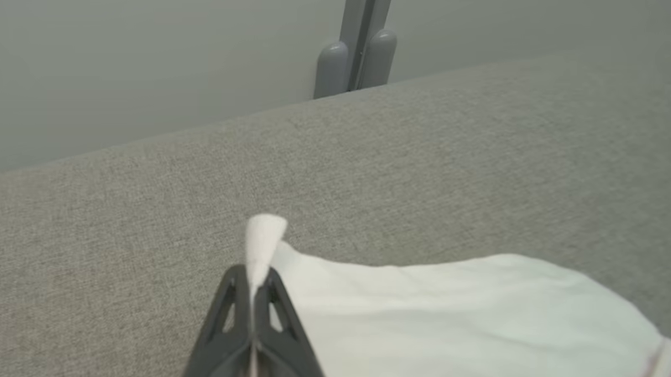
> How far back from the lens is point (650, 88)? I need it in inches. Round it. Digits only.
12
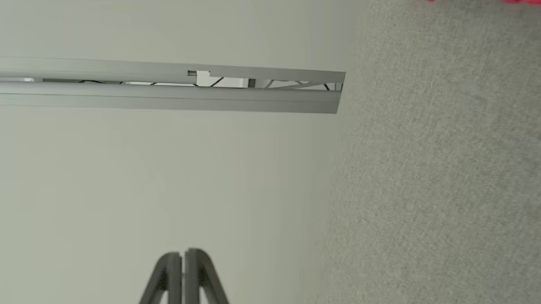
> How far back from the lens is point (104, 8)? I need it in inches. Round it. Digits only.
25
